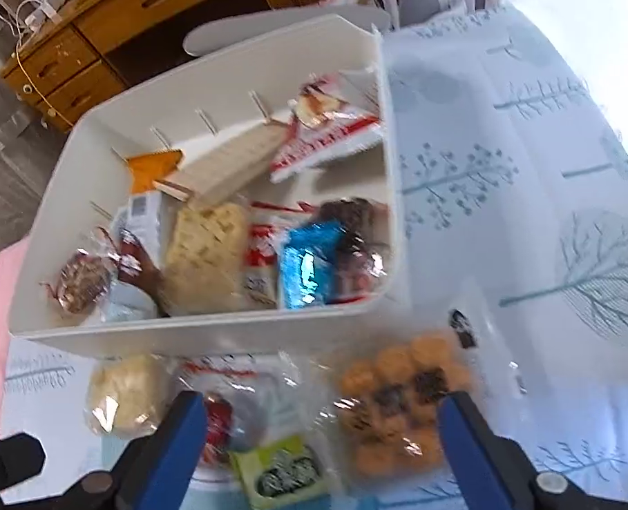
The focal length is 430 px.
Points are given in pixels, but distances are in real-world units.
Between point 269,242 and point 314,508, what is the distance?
0.604 ft

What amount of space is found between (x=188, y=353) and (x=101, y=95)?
1.196m

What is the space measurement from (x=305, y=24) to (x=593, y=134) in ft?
0.817

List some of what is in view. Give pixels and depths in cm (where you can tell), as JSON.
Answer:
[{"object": "white bin", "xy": [211, 324], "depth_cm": 21.5}, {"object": "red packet", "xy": [217, 422]}, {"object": "green packet", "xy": [283, 473], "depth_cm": 22.6}, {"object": "pale cracker pack", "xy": [124, 390], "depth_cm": 28.0}, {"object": "orange cracker pack", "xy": [400, 411], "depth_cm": 19.9}]

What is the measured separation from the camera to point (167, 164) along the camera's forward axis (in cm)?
35.1

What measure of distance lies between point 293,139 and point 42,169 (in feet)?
4.629

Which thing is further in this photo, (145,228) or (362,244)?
(145,228)

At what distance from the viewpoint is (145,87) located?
0.366 metres

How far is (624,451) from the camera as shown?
0.579 ft

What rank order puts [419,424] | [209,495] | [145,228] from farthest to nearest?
[145,228]
[209,495]
[419,424]

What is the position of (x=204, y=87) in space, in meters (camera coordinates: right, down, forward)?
(-0.104, -0.160, 0.370)

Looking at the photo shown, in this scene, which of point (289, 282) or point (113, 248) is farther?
point (113, 248)

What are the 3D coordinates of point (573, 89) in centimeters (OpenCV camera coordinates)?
(22.6, -15.0, 30.0)

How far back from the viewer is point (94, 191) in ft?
1.318

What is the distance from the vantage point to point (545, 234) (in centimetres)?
25.7

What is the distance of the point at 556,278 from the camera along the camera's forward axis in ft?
0.791

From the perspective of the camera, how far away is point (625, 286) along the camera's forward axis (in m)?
0.220

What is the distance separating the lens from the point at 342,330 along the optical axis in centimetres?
21.4
